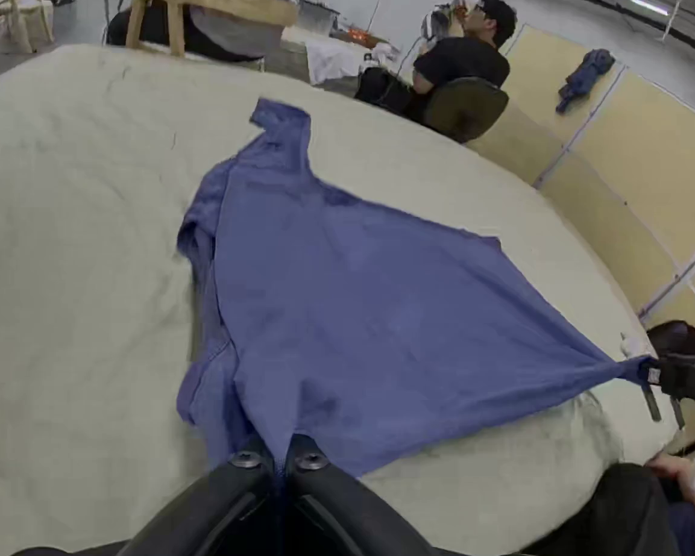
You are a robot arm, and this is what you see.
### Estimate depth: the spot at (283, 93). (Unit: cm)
78.6 cm.

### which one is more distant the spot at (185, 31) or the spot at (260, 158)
The spot at (185, 31).

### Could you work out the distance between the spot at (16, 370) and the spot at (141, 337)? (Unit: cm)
10.8 cm.

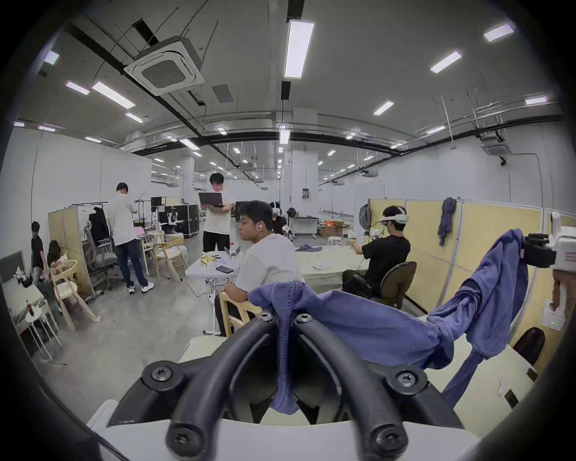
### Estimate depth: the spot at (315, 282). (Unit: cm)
184.3 cm.

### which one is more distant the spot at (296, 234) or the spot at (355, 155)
The spot at (355, 155).

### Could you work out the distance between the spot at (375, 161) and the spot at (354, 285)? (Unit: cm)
851.2 cm.

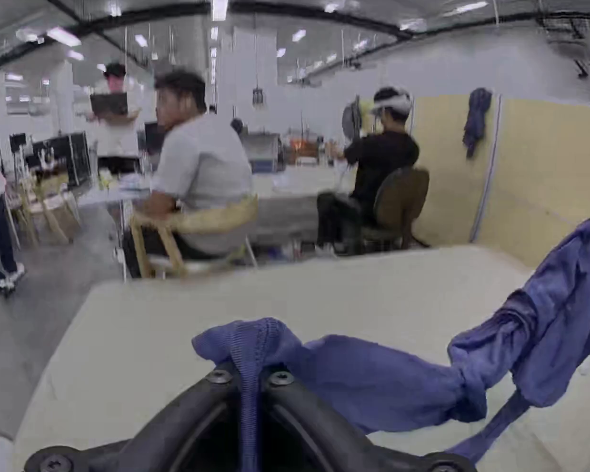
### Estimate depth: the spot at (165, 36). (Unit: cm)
534.1 cm.

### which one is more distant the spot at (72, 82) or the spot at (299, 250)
The spot at (72, 82).

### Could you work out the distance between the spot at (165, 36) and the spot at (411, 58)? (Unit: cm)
722.4 cm.

